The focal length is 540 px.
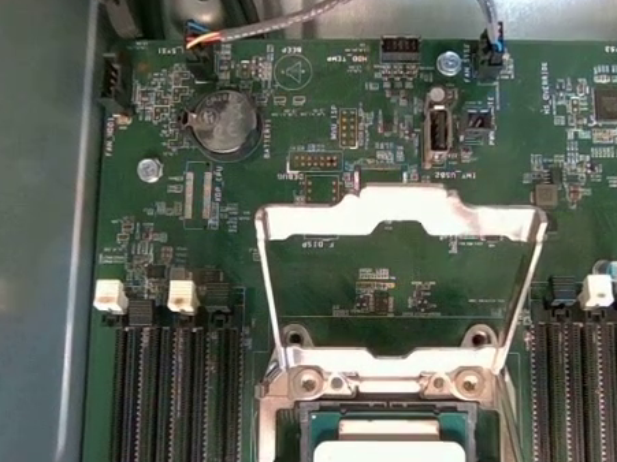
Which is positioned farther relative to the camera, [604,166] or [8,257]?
[604,166]

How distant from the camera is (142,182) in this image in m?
0.176

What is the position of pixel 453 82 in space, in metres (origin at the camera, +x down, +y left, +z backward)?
(-0.048, -0.047, -0.172)

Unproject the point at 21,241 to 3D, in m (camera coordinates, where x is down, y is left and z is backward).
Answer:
(0.003, 0.073, -0.143)

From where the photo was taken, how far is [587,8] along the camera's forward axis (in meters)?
0.187

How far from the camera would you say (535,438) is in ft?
0.492

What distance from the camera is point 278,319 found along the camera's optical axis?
0.165 metres

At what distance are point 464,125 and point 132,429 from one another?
135mm

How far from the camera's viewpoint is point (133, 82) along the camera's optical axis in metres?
0.181

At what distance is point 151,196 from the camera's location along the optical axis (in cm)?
17.5

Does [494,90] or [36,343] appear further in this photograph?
[494,90]

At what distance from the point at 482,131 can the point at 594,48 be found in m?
0.049

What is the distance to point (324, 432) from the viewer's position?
0.152 metres

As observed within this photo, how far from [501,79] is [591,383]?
98mm

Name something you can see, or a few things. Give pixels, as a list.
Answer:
- cpu cover [397, 207]

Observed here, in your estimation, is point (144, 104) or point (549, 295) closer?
point (549, 295)

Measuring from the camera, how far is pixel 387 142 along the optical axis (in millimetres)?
170
